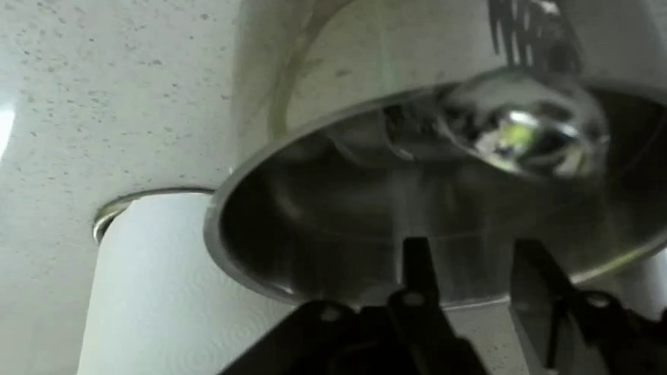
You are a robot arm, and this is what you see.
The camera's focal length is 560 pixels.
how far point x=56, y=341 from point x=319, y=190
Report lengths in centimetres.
About 56.1 centimetres.

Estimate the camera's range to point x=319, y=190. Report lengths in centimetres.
The camera is 26.5 centimetres from point x=319, y=190.

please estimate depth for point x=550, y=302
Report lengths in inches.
It's roughly 5.2 inches from the lens.

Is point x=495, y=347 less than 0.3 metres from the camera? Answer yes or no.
No

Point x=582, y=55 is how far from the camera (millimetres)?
That's 157 millimetres.

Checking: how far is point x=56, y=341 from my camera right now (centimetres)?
It's roughly 68.4 centimetres from the lens.

